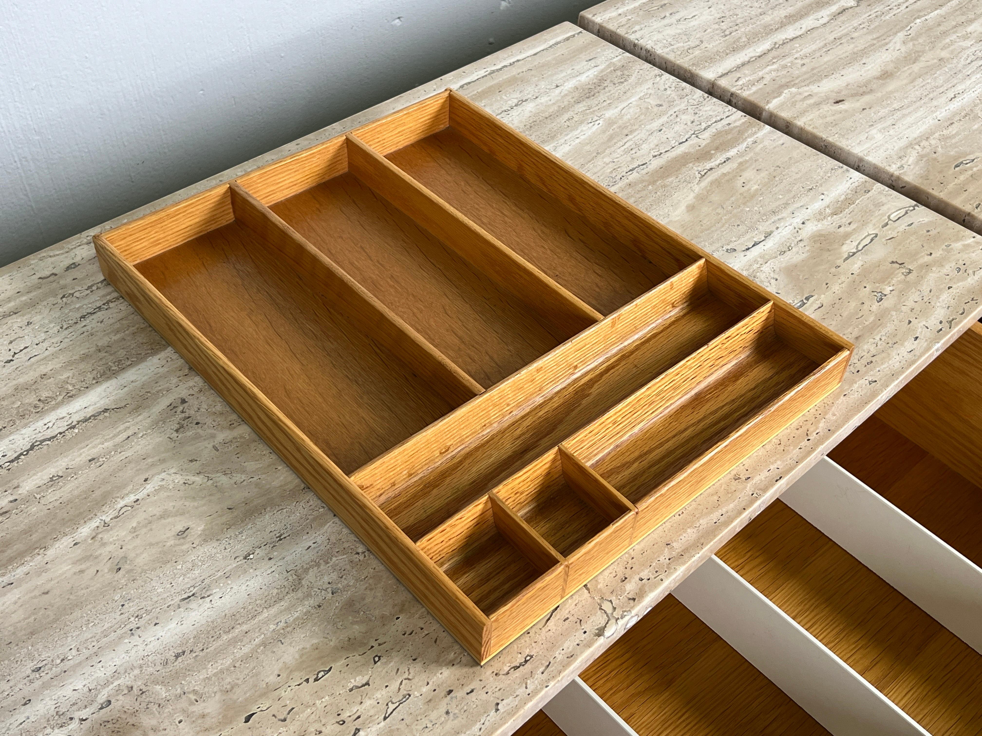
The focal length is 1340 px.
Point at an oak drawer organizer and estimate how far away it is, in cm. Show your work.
Location: (472, 349)
Opposite edges: (113, 232), (761, 444)
Apparent size = √((761 - 113)² + (444 - 232)²) = 682 px
Actual size ≈ 51.3 cm
Depth = focal length × actual size / apparent size = 1340 × 51.3 / 682 = 100.8 cm
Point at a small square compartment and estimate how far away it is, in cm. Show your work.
Location: (493, 558)
Opposite edges: (433, 531), (562, 590)
Apparent size = √((562 - 433)² + (590 - 531)²) = 142 px
Actual size ≈ 9.3 cm
Depth = focal length × actual size / apparent size = 1340 × 9.3 / 142 = 87.8 cm
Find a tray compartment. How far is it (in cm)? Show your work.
Location: (544, 403)
Opposite edges: (382, 509), (715, 294)
Apparent size = √((715 - 382)² + (509 - 294)²) = 396 px
Actual size ≈ 28.6 cm
Depth = focal length × actual size / apparent size = 1340 × 28.6 / 396 = 96.8 cm
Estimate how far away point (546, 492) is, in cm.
92.5
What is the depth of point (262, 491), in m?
0.923
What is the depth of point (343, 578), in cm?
88.3
